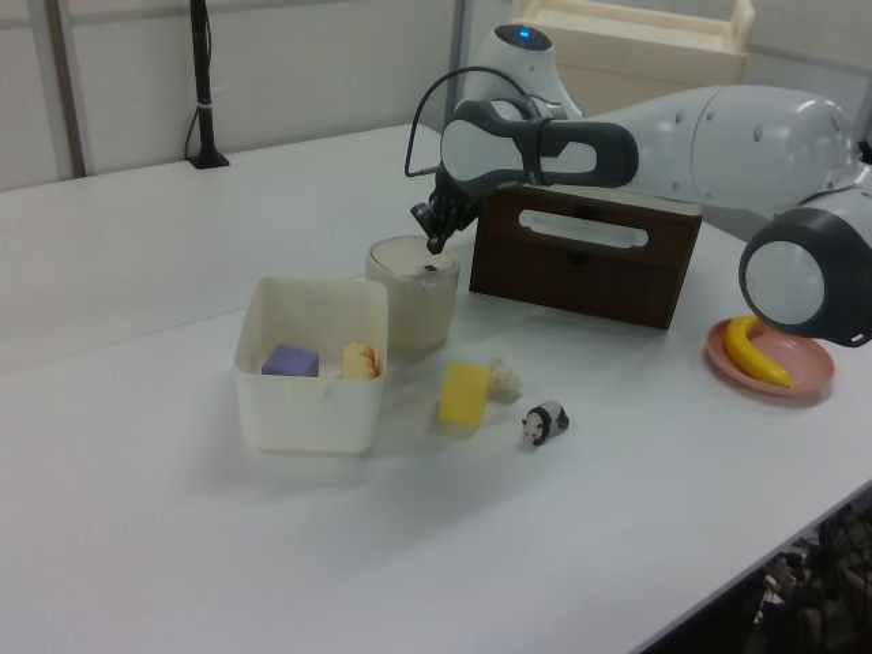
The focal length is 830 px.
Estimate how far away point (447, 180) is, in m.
1.090
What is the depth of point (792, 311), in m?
0.645
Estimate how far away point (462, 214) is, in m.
1.160
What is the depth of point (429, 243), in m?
1.202
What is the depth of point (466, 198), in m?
1.100
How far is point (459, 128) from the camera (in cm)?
89.6
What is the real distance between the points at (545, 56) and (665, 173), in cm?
25.7
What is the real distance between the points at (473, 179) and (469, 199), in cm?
19.4
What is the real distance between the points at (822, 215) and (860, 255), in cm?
4.3
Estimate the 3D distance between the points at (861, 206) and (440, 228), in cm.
61.1
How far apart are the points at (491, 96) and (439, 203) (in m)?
0.187
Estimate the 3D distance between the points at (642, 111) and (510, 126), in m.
0.140
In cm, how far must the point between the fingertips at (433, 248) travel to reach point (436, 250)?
1.4
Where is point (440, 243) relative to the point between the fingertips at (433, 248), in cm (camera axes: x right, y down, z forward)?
1.0, -0.6, -2.2
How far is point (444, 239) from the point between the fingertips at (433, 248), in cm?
3.1
